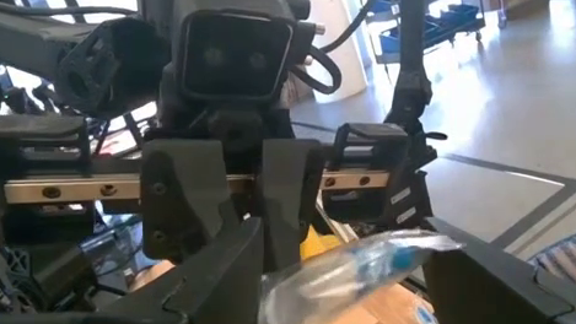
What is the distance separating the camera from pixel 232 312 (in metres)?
0.075

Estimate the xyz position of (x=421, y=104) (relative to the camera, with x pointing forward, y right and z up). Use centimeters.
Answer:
(69.8, 24.0, 10.2)

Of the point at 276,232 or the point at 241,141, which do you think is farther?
the point at 241,141

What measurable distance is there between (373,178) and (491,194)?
6.950 feet

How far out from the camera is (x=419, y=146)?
72.3 centimetres

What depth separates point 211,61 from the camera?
0.555 feet

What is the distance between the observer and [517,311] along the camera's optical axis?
0.206ft

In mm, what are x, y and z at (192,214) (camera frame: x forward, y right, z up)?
(148, -35, -19)

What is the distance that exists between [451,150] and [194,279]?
285.0 cm

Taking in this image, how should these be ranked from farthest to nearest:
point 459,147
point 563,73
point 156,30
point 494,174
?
point 563,73 > point 459,147 > point 494,174 > point 156,30

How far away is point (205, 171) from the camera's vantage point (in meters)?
0.155

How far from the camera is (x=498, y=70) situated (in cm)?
391.6

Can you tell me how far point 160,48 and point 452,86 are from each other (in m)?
4.135

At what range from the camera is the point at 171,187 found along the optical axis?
0.513 feet

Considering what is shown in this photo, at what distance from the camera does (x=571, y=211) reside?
1.710 metres

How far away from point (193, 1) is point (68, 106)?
0.548 ft

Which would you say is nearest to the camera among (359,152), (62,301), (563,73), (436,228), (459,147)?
(436,228)

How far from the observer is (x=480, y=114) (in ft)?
9.986

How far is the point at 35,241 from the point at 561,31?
5522 mm

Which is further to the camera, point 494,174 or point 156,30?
point 494,174

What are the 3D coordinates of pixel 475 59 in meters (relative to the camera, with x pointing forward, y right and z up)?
(4.508, 2.196, 1.197)

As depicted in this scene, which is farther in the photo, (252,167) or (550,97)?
(550,97)

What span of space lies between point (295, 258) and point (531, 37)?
5477mm
